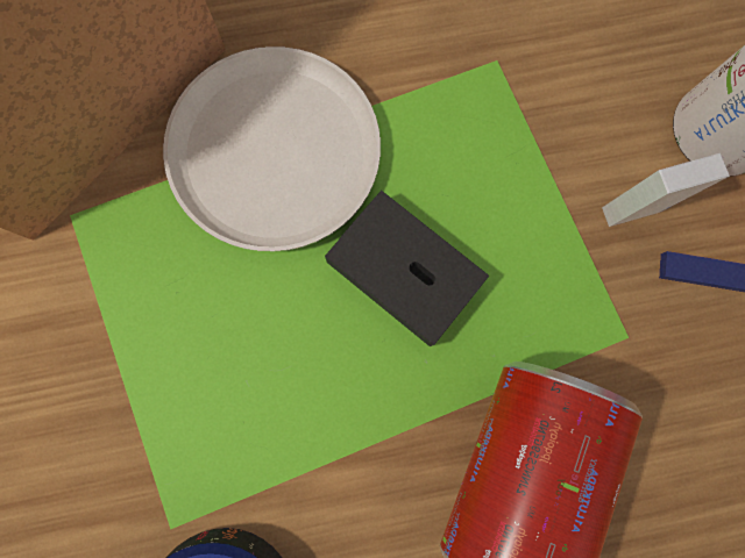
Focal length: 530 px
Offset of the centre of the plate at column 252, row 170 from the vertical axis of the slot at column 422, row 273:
124 millimetres
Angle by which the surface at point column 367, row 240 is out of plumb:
90 degrees
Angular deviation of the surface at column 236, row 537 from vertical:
0 degrees
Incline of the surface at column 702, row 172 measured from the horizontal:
0 degrees
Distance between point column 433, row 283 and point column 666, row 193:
135 millimetres
